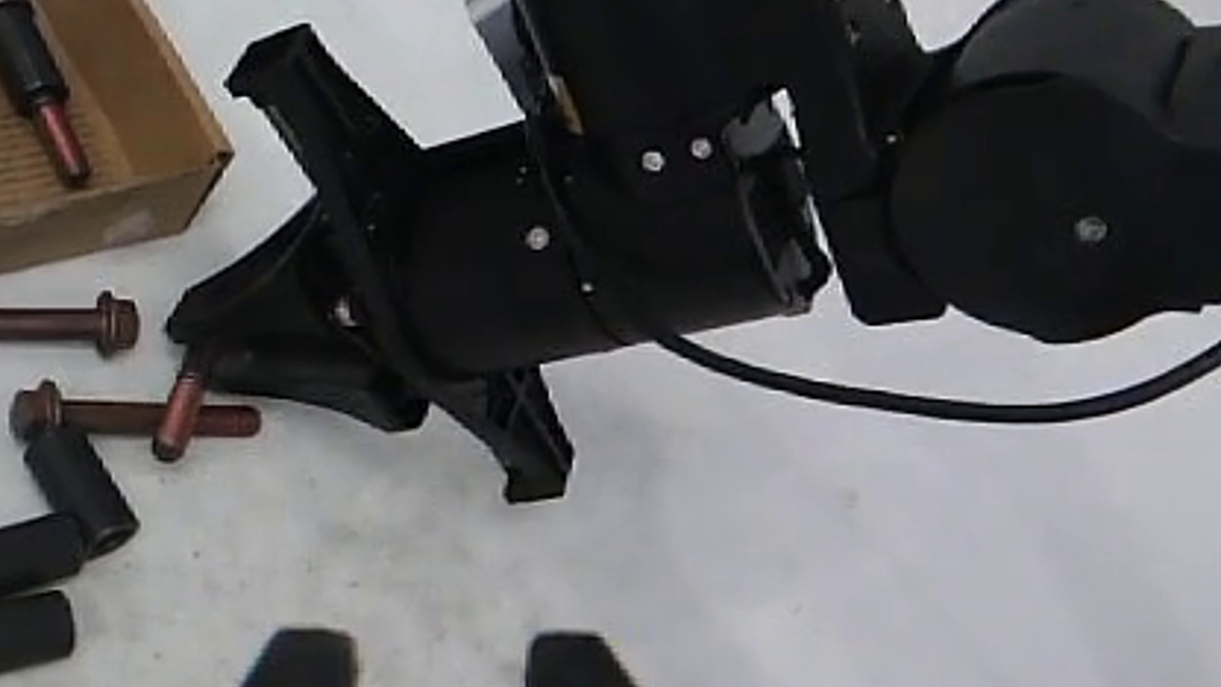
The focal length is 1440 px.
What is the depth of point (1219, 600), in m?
0.614
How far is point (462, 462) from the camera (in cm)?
47.5
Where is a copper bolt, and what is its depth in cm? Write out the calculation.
Location: (192, 383)
Opposite edges: (164, 458), (204, 357)
Size in the image = sqrt((204 - 164)**2 + (458 - 357)**2) = 109 px
Physical size ~ 3.3 cm
Distance = focal length * physical size / size in the image = 1440 * 3.3 / 109 = 43.6 cm
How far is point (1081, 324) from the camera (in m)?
0.302
